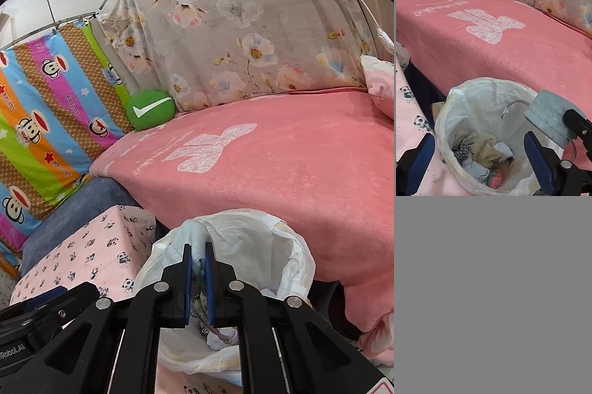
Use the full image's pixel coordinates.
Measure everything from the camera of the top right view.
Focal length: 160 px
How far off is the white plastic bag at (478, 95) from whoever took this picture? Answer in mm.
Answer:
351 mm.
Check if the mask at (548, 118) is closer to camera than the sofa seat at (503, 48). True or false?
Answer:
True.
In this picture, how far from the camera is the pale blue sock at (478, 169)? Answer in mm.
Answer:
389 mm.
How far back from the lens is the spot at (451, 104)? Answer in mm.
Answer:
274 mm.
